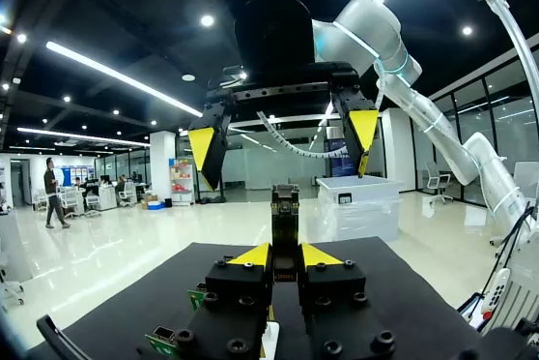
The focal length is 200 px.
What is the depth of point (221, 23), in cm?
183.9
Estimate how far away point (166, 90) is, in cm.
320.5
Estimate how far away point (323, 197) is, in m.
2.905
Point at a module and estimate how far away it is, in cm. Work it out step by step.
Position in the image: (286, 217)
Opposite edges: (271, 232), (297, 232)
Apparent size = 297 - 271 = 26 px
Real size: about 1.4 cm
Depth = focal length * real size / apparent size = 200 * 1.4 / 26 = 10.8 cm
